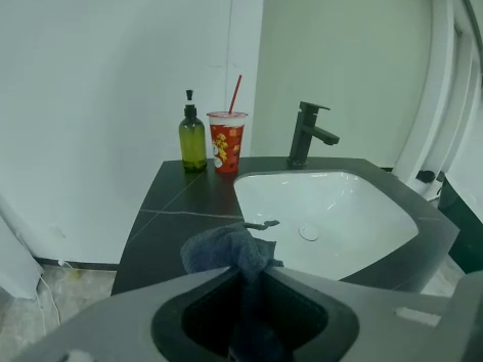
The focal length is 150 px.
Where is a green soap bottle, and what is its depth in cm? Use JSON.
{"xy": [191, 138], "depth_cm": 31.5}
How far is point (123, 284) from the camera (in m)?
0.135
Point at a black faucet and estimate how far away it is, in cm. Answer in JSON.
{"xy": [307, 134], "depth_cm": 39.1}
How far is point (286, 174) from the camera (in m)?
0.400
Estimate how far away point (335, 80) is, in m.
0.622
